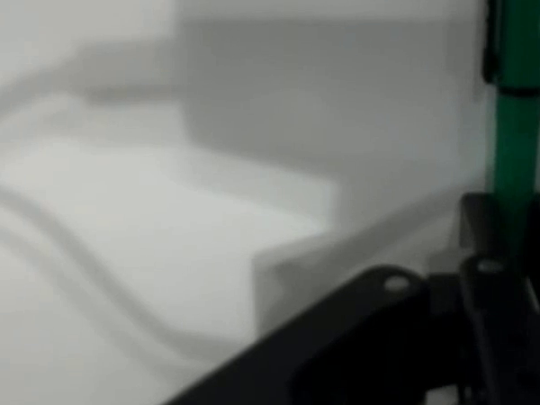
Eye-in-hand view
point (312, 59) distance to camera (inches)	6
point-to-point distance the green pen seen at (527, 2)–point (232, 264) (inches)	4
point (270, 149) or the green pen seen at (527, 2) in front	green pen seen at (527, 2)
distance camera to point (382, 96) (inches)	6
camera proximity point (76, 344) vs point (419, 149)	point (419, 149)
